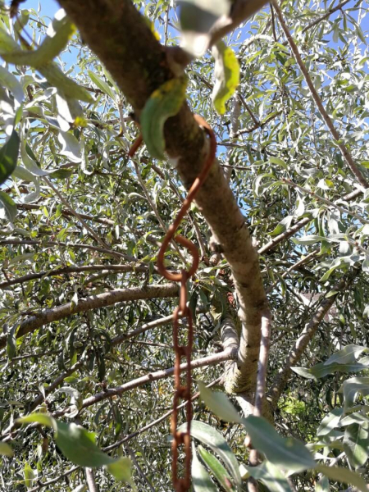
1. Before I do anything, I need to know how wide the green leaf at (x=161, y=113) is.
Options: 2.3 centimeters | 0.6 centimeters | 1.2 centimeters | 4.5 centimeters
2.3 centimeters
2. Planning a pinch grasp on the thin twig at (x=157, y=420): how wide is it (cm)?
0.8 centimeters
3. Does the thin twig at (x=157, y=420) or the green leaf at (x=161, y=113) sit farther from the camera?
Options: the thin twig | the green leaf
the thin twig
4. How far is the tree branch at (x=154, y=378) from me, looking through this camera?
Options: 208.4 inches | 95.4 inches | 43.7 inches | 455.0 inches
43.7 inches
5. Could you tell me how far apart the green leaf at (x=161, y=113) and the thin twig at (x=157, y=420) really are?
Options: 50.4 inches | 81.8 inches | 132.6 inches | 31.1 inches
31.1 inches
